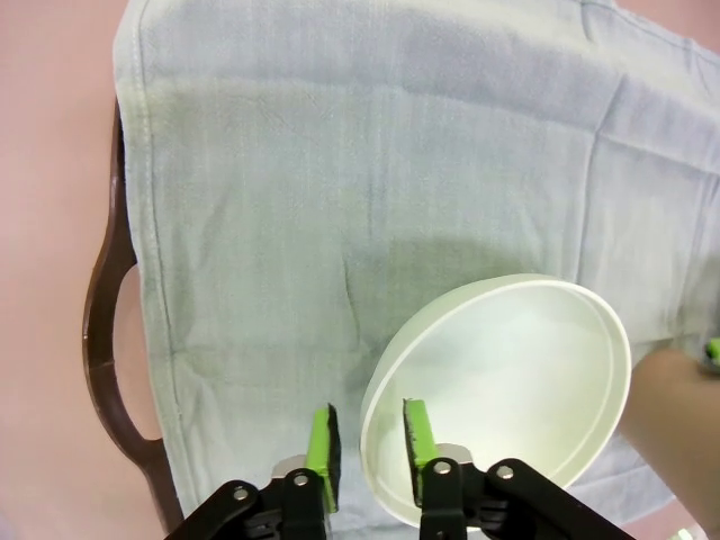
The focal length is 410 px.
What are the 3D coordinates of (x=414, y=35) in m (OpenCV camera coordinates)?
(0.025, -0.102, 0.149)

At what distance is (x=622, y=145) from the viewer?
181 millimetres

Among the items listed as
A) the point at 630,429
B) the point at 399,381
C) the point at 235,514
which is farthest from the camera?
the point at 630,429

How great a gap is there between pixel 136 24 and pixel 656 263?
0.994ft

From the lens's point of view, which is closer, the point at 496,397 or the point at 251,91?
the point at 251,91

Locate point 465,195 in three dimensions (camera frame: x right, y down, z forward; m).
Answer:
(0.049, -0.037, 0.173)

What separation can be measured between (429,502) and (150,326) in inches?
5.08

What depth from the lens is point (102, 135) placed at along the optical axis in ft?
0.430

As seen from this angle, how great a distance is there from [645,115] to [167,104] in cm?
24.4

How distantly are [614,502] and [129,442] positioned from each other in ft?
1.228

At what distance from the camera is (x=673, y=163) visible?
0.191m

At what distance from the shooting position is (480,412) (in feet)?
0.608

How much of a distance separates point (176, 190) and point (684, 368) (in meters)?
0.302

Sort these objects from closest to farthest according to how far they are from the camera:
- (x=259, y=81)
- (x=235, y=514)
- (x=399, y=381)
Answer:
1. (x=235, y=514)
2. (x=259, y=81)
3. (x=399, y=381)

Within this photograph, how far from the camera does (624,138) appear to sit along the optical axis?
0.180 metres

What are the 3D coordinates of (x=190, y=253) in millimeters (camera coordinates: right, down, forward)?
(-65, -10, 154)

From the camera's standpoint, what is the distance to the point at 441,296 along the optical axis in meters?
0.174

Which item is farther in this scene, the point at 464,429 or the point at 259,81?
the point at 464,429

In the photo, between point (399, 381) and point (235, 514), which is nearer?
point (235, 514)

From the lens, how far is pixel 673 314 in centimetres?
22.4

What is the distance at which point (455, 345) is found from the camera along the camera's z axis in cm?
17.7

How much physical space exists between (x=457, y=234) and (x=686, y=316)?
0.212 meters

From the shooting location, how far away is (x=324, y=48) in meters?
0.144
